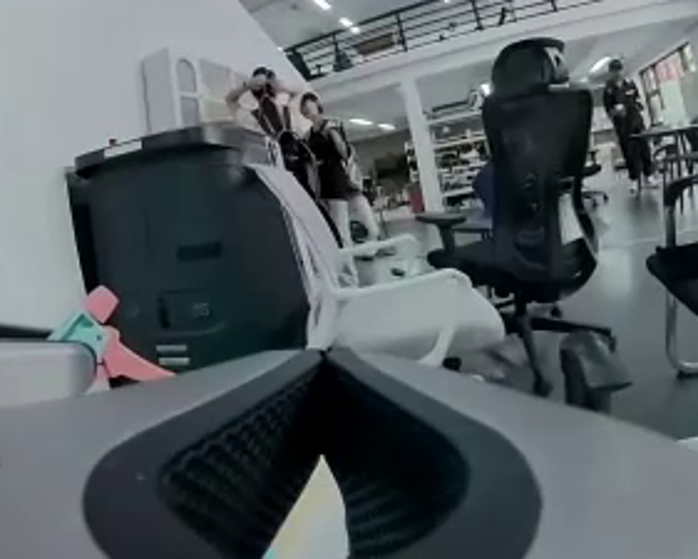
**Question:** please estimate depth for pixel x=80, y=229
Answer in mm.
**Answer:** 917

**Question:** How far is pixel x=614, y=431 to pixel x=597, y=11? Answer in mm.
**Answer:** 4099

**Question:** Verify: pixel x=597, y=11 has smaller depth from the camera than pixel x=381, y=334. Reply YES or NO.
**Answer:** NO

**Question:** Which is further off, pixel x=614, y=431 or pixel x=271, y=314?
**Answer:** pixel x=271, y=314

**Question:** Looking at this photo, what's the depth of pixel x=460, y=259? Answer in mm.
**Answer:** 1062

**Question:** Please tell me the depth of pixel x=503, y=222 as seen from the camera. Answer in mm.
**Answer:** 936

